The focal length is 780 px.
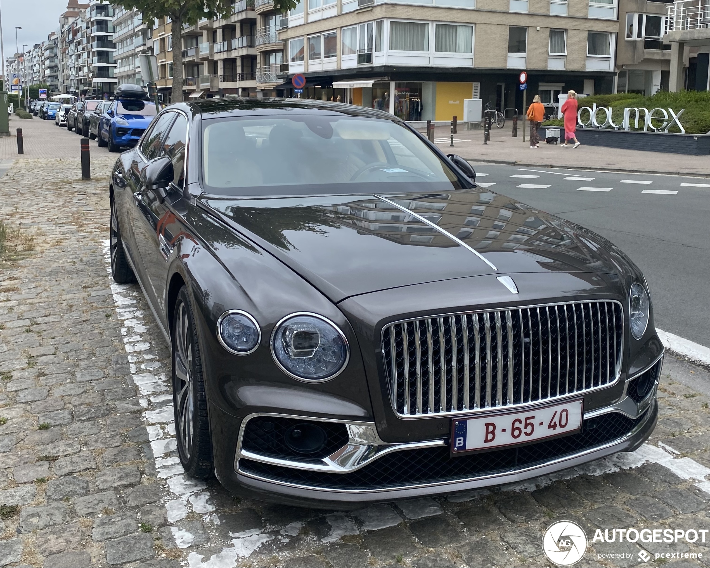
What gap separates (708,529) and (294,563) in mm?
1576

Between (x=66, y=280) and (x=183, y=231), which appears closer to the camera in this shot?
(x=183, y=231)

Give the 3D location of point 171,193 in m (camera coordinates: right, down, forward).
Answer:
(-1.01, -0.49, 4.25)

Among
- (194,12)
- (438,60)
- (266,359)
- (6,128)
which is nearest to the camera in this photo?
(266,359)

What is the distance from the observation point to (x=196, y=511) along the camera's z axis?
3.09 meters

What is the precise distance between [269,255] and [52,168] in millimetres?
18905

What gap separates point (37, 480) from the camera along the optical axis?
3371 mm

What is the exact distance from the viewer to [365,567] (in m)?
2.71

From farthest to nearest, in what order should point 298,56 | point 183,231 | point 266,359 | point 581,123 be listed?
point 298,56, point 581,123, point 183,231, point 266,359

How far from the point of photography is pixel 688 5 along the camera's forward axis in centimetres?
3647

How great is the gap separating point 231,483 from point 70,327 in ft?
11.4

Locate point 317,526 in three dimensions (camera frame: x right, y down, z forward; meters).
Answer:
(-0.14, 0.93, 2.98)

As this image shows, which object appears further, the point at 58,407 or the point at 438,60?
the point at 438,60

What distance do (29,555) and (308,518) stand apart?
102 centimetres

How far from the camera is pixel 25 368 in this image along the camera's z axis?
488cm

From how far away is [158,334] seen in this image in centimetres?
554

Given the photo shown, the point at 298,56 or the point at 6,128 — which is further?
the point at 298,56

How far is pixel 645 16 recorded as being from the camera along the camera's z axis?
55.3 m

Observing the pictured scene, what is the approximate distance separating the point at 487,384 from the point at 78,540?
161 centimetres

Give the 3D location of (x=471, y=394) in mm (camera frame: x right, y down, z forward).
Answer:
(407, 386, 2703)

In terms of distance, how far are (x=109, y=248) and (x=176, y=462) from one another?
555 cm

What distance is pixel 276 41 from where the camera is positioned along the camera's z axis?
62.4 m

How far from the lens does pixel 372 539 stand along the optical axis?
2.89 m
